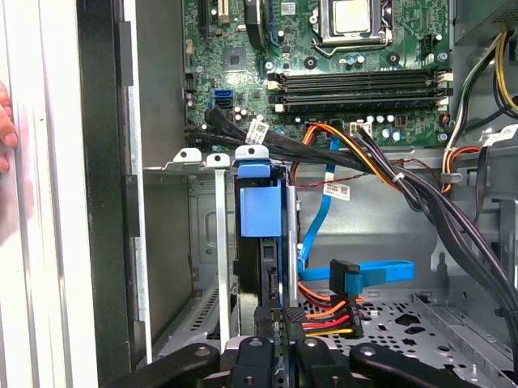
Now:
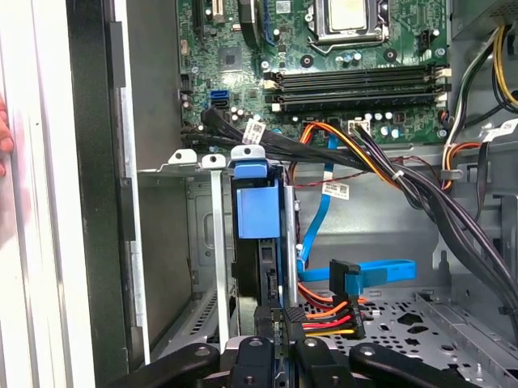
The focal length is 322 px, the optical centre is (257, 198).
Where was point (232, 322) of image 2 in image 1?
[233, 319]
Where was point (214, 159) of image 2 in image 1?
[218, 158]
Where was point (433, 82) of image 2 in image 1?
[435, 86]
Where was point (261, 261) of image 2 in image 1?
[262, 259]
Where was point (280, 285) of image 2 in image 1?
[280, 284]
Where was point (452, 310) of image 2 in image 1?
[448, 312]
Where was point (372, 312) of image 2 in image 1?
[370, 312]
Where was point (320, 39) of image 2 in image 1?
[324, 41]
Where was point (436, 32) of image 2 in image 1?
[439, 37]
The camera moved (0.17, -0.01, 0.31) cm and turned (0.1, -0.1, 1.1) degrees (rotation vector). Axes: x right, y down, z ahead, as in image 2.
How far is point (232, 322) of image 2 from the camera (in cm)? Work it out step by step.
In image 1: (233, 319)
Lens distortion: small
Without the rotation = (233, 319) rotated by (-0.1, 0.1, -1.1) degrees = (236, 320)
Shift in x = 236 - 232 = 4 px, too small to triangulate
Estimated depth ≈ 17.5 cm
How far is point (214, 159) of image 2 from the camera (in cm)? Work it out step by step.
In image 1: (218, 158)
Lens distortion: small
Without the rotation = (218, 158) rotated by (-0.1, 0.1, -1.1) degrees = (218, 159)
Shift in x = 218 - 214 = 4 px, too small to triangulate
Estimated depth ≈ 16.9 cm
